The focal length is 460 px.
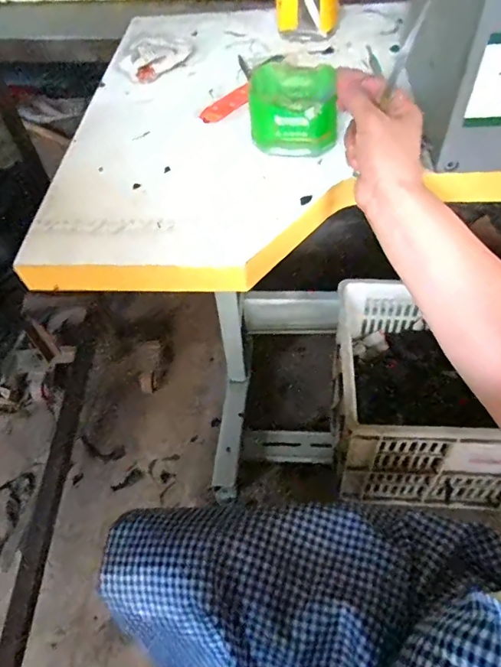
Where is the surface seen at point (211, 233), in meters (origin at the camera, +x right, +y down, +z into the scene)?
(-0.038, -0.098, 0.453)

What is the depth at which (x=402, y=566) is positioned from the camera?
1.588 feet

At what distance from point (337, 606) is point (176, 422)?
2.437 ft

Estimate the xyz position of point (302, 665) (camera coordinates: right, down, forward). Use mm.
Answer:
(50, 318, 442)

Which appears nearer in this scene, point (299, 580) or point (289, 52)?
point (299, 580)

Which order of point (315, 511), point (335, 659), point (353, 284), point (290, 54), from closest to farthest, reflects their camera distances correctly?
point (335, 659) → point (315, 511) → point (290, 54) → point (353, 284)

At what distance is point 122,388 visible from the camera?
3.710ft

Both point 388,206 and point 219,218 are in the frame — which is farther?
point 219,218

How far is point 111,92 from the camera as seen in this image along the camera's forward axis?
0.615 meters

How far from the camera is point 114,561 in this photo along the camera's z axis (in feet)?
1.693

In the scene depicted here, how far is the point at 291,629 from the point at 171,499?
0.614 m

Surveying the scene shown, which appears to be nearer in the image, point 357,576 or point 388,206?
point 388,206

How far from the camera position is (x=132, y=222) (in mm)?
459

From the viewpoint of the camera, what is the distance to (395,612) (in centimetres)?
45.4

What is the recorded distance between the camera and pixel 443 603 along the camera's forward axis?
465 millimetres

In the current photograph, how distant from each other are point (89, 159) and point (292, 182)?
0.235 meters

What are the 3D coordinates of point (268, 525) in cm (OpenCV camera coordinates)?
(2.0, 21.0, 50.4)

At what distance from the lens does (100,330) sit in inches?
44.10

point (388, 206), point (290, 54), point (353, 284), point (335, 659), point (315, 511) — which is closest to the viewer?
point (388, 206)

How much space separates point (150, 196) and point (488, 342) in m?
0.354

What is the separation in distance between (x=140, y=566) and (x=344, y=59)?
0.677 metres

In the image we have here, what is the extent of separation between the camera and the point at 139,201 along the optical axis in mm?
480

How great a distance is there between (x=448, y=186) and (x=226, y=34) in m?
0.441
